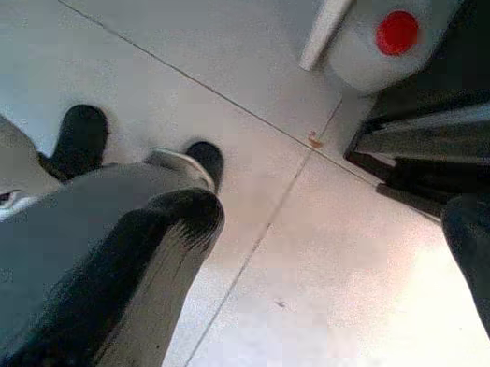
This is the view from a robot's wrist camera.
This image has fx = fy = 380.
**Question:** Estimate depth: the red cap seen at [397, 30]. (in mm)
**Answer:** I'd say 406 mm.

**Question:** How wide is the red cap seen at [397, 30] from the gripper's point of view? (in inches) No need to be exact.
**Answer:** I'd say 2 in.

